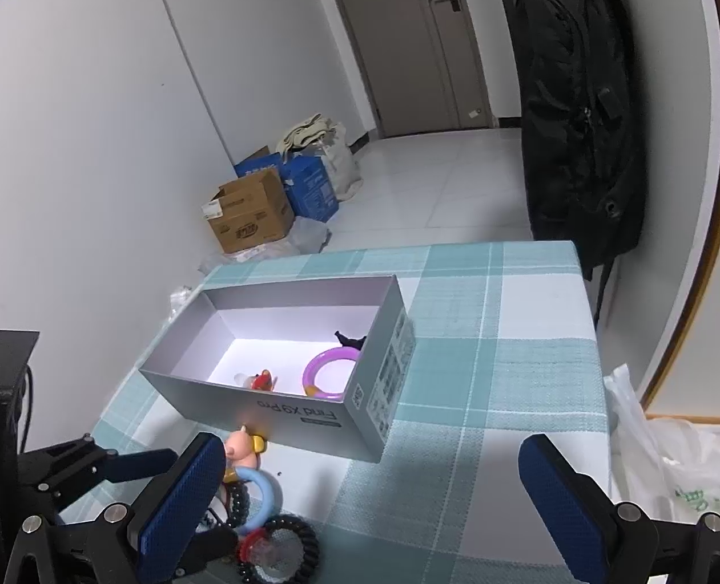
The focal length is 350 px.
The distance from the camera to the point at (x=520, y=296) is 25.4 cm.
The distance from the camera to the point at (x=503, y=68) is 181.0 cm.
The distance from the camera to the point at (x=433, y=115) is 223.2 cm.
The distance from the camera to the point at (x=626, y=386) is 32.2 cm.
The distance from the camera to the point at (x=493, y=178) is 145.8 cm.
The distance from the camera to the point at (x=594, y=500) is 5.8 cm.
